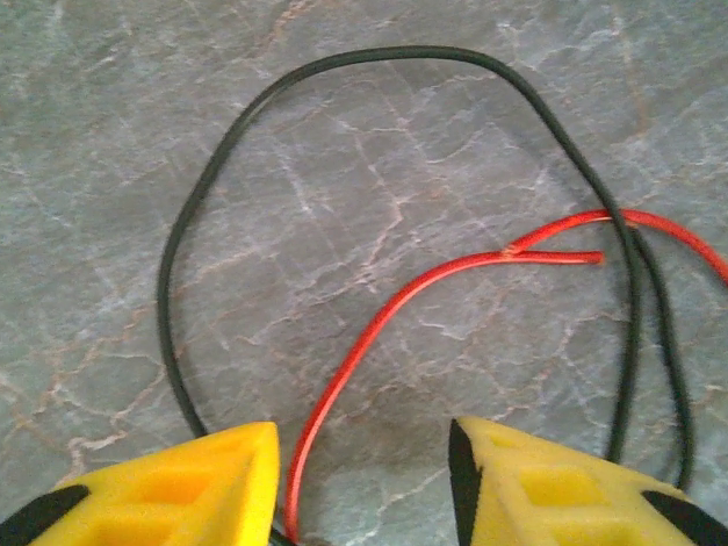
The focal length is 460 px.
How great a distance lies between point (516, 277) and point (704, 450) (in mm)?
71

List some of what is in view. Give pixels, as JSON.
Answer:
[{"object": "black cable", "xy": [189, 208]}, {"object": "red cable", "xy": [373, 330]}]

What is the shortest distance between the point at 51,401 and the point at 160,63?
0.316 ft

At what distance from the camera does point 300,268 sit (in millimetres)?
125

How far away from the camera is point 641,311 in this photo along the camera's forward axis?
130mm

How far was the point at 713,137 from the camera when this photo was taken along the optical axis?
0.14m

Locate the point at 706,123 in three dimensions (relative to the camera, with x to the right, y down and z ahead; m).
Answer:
(0.103, -0.045, 0.138)

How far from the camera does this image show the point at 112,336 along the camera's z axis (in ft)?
0.39

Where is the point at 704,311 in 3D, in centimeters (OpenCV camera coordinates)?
(9.8, 1.1, 13.2)

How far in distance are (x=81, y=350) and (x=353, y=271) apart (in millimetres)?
75

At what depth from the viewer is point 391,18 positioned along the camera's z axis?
0.13 meters

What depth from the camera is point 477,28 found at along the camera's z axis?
0.443 ft

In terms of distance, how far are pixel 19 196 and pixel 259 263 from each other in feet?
0.22

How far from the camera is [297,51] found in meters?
0.13

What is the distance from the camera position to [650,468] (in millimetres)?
127
